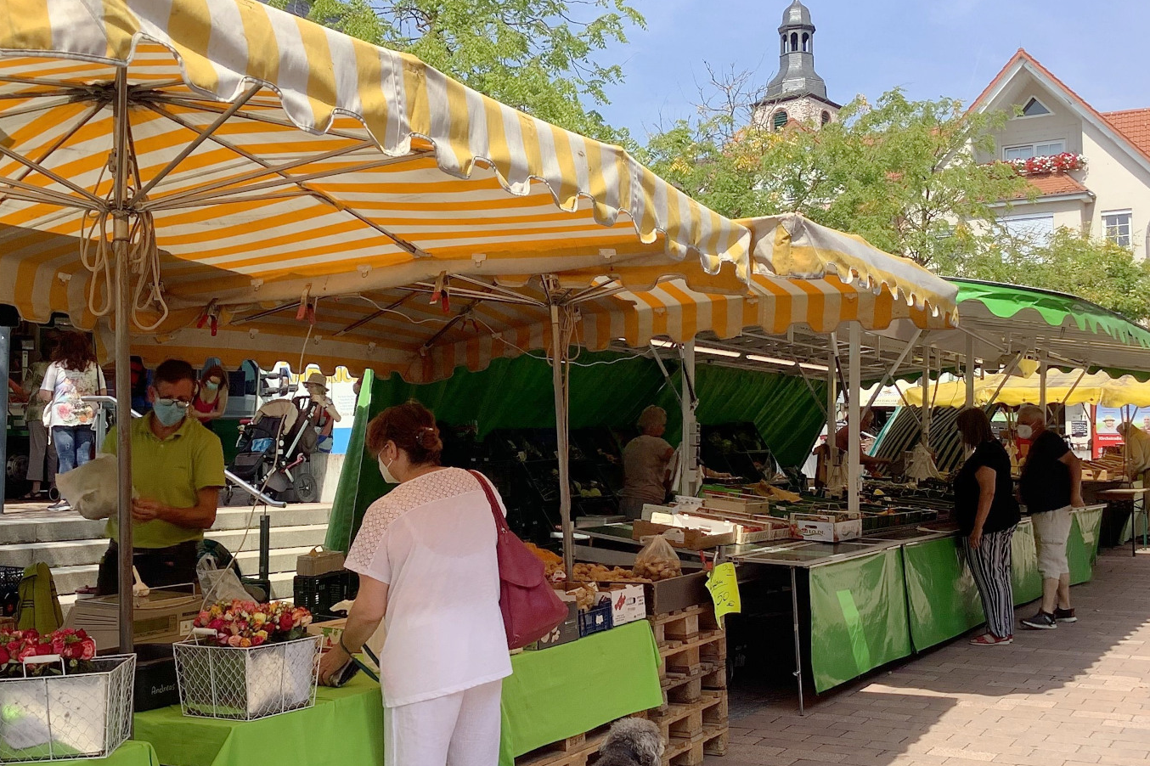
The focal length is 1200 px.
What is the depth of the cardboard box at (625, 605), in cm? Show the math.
Edges: (627, 584), (627, 623)
Real span ≈ 19.2 cm
Span in pixels = 623 - 584 = 39 px
Distance from the camera = focal length · real span / span in pixels = 1200 · 19.2 / 39 = 590.8 cm
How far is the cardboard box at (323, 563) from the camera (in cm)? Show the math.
Edges: (296, 566), (345, 556)
Real span ≈ 26.1 cm
Span in pixels = √((345 - 296)² + (566 - 556)²) = 50 px
Distance from the camera = focal length · real span / span in pixels = 1200 · 26.1 / 50 = 626.4 cm
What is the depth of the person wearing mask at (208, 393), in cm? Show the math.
Edges: (221, 366), (202, 423)
Real span ≈ 37.2 cm
Span in pixels = √((221 - 202)² + (423 - 366)²) = 60 px
Distance from the camera = focal length · real span / span in pixels = 1200 · 37.2 / 60 = 744.0 cm
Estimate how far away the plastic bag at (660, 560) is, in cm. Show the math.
Edges: (633, 566), (681, 566)
Real span ≈ 25.9 cm
Span in pixels = 681 - 633 = 48 px
Distance from the camera = focal length · real span / span in pixels = 1200 · 25.9 / 48 = 647.5 cm
